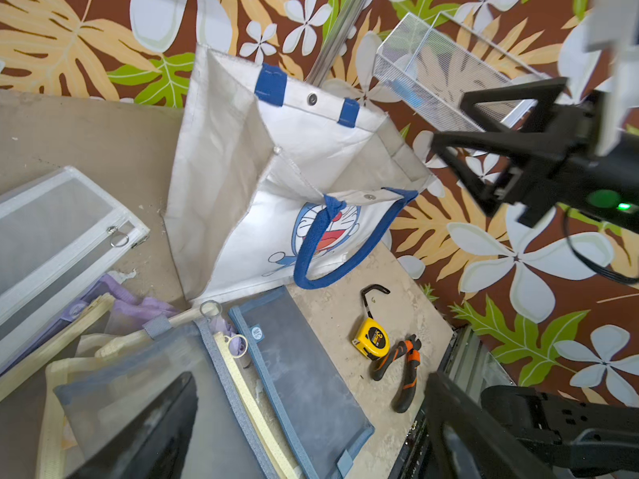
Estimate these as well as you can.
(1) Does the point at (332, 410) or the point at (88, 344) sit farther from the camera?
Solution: The point at (332, 410) is further away.
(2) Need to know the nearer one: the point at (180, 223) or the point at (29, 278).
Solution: That's the point at (29, 278).
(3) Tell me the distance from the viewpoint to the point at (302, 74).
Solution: 746 mm or so.
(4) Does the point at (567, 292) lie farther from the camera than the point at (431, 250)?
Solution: no
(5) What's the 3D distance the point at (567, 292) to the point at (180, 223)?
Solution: I get 711 mm.
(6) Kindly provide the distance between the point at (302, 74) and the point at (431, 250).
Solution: I get 568 mm.
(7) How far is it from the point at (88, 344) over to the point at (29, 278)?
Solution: Best guess: 80 mm.
